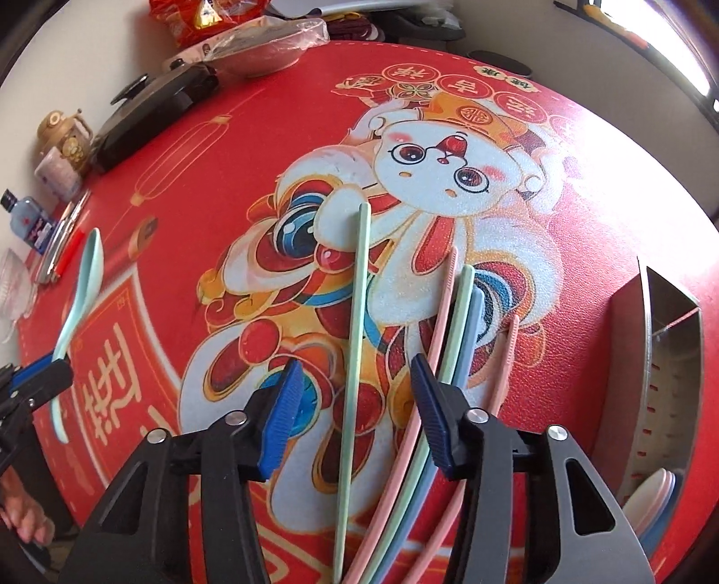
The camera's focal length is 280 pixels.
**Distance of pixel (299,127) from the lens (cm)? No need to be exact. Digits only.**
23

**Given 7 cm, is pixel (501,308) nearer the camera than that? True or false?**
false

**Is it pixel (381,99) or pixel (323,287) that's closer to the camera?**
pixel (323,287)

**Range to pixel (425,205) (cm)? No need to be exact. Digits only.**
17

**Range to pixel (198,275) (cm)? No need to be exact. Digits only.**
17

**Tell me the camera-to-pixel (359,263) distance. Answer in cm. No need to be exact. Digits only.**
15

